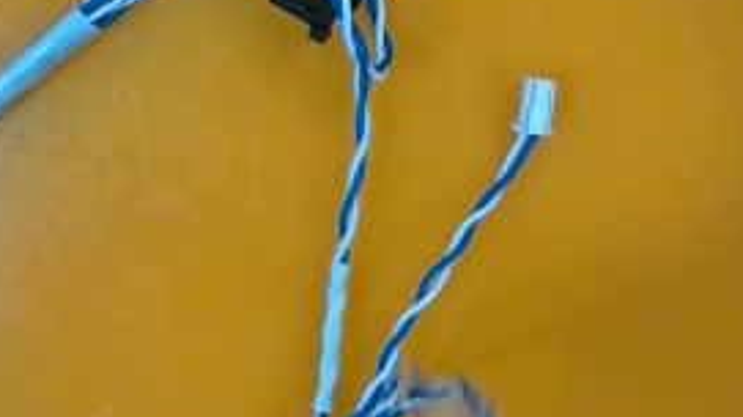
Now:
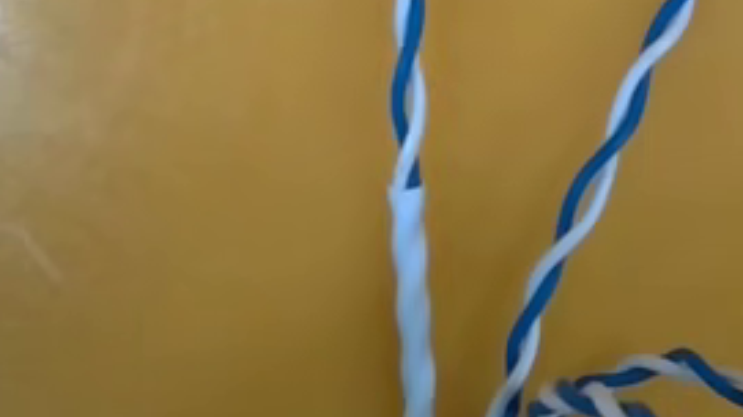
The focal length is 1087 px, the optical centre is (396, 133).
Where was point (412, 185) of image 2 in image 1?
[343, 262]
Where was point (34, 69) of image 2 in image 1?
[160, 170]
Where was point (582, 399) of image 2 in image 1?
[415, 393]
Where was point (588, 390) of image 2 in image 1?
[419, 389]
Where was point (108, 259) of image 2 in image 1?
[175, 278]
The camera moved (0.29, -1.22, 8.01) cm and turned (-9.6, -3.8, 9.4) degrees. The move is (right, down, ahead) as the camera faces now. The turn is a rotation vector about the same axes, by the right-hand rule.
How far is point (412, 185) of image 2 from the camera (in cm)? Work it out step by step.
Match in image 1: (343, 262)
Lens distortion: small
Without the rotation = (343, 262) rotated by (9.6, 3.8, -9.4) degrees = (422, 81)
Disparity in y = 81 - 185 = -104 px
Pixels from centre = 81 - 133 = -52 px
Depth = (focal length × move down - pixels from centre × move ahead) / disparity = (1087 × (-1.22) - (-52) × 8.01) / (-104) = (-1326.14 - (-416.52)) / (-104) = -909.62 / (-104) = 8.7 cm
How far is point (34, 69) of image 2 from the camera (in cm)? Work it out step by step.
Match in image 1: (160, 170)
Lens distortion: small
Without the rotation = (160, 170) rotated by (9.6, 3.8, -9.4) degrees = (228, 21)
Disparity in x = 228 - 34 = 194 px
Pixels from centre = 228 - 396 = -168 px
Depth = (focal length × move right - pixels from centre × move ahead) / disparity = (1087 × 0.29 - (-168) × 8.01) / 194 = (315.23 - (-1345.68)) / 194 = 1660.91 / 194 = 8.6 cm
